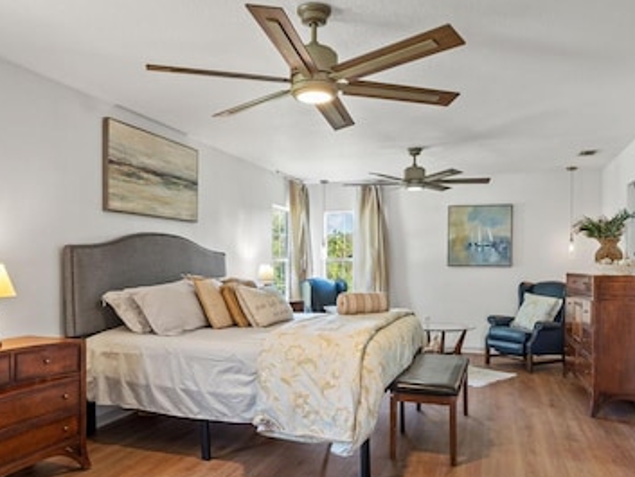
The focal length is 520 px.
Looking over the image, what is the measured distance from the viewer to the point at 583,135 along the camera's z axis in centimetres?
498

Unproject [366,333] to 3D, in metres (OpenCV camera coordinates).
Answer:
(0.29, 0.58, 3.12)

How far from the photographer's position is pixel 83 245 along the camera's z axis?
3823 millimetres

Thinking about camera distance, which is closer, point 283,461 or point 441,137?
point 283,461

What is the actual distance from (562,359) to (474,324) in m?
1.47

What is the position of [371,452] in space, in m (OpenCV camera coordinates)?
(0.36, 1.42, 3.36)

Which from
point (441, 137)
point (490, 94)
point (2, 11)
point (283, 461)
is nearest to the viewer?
point (2, 11)

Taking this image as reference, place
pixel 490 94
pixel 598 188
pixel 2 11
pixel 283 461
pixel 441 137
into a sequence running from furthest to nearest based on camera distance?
pixel 598 188 → pixel 441 137 → pixel 490 94 → pixel 283 461 → pixel 2 11

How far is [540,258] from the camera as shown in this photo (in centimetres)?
708

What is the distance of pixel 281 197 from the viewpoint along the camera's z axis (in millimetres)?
7291

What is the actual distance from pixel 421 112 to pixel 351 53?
1.36m

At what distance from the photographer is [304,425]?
291 cm

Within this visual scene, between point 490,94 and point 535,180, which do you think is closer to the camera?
point 490,94

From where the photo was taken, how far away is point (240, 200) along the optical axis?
616 centimetres

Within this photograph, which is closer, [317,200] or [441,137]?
[441,137]

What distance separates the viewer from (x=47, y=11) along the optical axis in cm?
265

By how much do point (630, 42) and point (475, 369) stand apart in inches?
156

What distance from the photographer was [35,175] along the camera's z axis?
3.49 metres

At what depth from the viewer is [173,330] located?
3666 millimetres

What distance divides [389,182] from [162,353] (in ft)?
12.0

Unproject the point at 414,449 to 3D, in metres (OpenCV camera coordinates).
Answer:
(0.65, 1.42, 3.42)

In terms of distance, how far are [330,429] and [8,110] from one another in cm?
276

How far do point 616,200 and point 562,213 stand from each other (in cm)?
105
